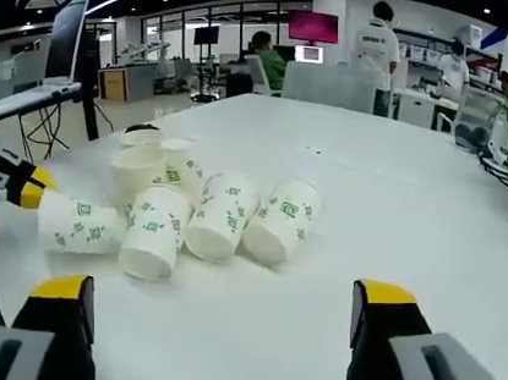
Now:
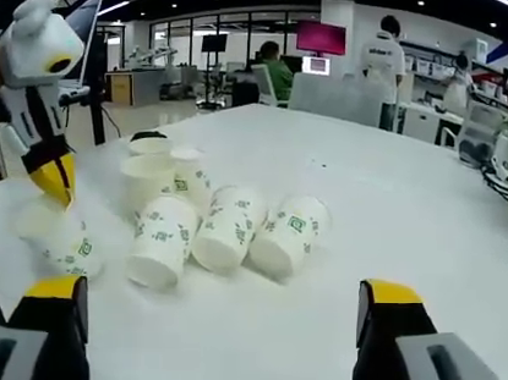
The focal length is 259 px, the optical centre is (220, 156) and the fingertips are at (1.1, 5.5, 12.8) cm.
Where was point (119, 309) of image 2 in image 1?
[113, 301]
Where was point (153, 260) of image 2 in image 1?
[146, 252]
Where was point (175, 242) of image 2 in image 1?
[166, 232]
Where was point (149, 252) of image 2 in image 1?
[141, 243]
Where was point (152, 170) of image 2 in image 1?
[142, 161]
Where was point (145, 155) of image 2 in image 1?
[135, 147]
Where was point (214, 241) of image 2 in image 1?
[207, 230]
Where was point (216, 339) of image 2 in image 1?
[210, 328]
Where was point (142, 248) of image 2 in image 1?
[134, 239]
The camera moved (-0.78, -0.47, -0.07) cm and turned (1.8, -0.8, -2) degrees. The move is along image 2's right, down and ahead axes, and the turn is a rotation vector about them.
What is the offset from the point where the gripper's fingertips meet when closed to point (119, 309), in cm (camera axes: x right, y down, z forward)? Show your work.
Same point in image 1: (113, 301)
Lens distortion: too large to triangulate
Depth by eye ≈ 20.2 cm
Right of the camera ≈ -9.7 cm
Down from the camera ≈ 14.6 cm
Offset = (right, down, depth) - fingertips = (-9.7, 14.6, 20.2) - (1.1, 5.5, 12.8) = (-10.8, 9.1, 7.4) cm
Between the fingers? no
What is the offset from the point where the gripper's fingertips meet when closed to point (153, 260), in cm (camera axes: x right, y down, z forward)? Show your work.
Same point in image 1: (146, 252)
Lens distortion: too large to triangulate
Depth by eye ≈ 21.3 cm
Right of the camera ≈ -6.0 cm
Down from the camera ≈ 9.3 cm
Offset = (right, down, depth) - fingertips = (-6.0, 9.3, 21.3) - (1.1, 5.5, 12.8) = (-7.1, 3.8, 8.5) cm
Between the fingers? no
